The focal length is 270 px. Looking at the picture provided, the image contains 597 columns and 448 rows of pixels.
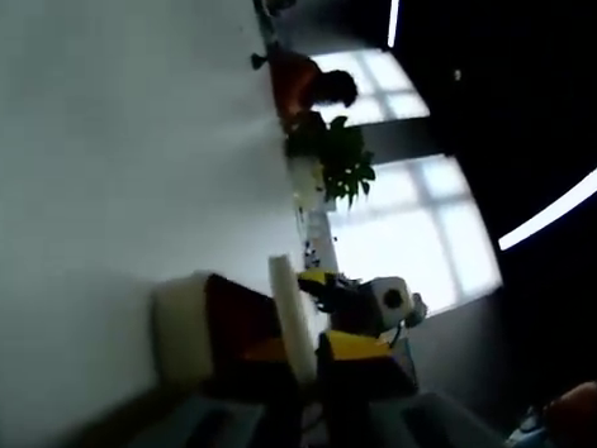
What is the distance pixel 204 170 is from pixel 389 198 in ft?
9.077

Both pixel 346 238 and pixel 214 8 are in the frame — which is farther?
pixel 346 238

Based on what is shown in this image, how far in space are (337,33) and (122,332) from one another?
208.54 inches

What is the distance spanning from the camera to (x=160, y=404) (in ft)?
0.226

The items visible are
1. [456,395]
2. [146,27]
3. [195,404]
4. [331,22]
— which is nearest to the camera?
[195,404]

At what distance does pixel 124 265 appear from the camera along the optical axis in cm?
7.7

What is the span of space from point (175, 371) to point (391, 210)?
279.1cm

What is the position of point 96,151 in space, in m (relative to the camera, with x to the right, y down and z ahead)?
(-0.069, -0.024, 0.068)

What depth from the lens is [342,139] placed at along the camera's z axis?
1064 mm

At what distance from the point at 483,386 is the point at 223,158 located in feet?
10.066

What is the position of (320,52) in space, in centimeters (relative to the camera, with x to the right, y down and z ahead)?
(32.7, -293.1, 384.6)

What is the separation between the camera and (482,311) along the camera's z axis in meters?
2.134

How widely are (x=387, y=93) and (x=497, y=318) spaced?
10.502 feet

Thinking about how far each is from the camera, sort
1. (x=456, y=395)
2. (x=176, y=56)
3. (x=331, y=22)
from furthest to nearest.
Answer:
(x=331, y=22) > (x=456, y=395) > (x=176, y=56)

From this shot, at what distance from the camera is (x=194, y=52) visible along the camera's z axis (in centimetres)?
16.6

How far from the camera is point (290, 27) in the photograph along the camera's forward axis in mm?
3805

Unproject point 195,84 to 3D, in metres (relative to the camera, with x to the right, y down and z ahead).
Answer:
(-0.079, -0.103, 0.168)

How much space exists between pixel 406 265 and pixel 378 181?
38.14 inches

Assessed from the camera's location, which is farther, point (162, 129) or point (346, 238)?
point (346, 238)

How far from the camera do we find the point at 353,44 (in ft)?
12.435

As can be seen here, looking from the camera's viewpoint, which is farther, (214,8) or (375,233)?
(375,233)

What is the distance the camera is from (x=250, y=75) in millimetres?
457

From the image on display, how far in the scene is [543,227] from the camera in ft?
4.534
